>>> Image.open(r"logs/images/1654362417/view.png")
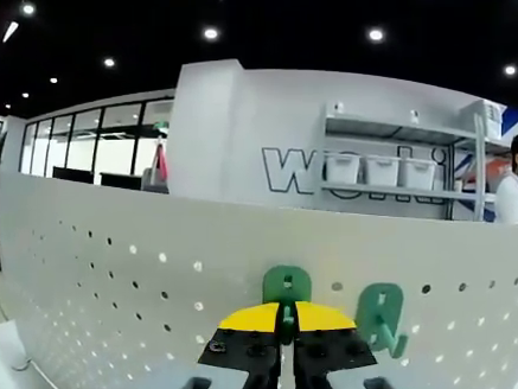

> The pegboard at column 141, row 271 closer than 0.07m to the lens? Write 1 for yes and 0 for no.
0
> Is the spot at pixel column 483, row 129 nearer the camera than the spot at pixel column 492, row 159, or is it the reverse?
The spot at pixel column 483, row 129
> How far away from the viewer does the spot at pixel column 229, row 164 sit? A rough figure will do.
Around 2.6m
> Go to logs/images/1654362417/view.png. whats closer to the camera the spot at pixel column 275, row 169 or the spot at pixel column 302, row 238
The spot at pixel column 302, row 238
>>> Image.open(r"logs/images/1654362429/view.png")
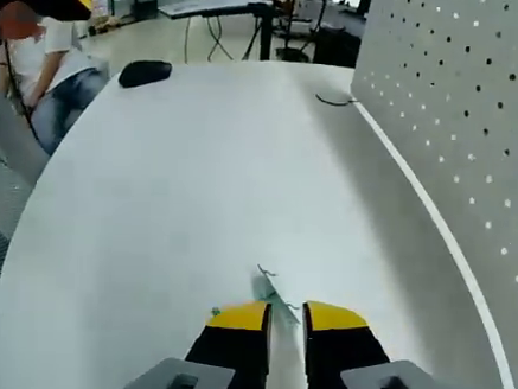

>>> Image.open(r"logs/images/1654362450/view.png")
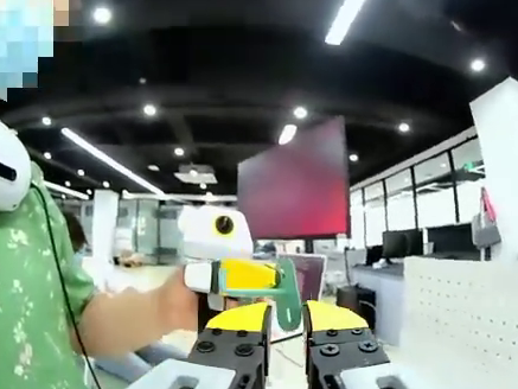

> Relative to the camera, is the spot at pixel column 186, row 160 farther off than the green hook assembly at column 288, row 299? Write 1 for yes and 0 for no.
1
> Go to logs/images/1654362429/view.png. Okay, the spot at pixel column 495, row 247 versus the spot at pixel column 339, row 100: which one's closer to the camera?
The spot at pixel column 495, row 247
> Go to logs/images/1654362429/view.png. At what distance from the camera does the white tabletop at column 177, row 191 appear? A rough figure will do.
Around 0.2m
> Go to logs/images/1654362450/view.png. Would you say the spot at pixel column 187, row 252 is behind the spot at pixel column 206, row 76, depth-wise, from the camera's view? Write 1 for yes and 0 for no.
0
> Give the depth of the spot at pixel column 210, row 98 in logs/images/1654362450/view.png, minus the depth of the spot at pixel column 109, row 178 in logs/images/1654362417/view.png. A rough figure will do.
-0.5m
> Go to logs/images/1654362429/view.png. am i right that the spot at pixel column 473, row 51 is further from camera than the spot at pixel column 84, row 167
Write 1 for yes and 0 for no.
0
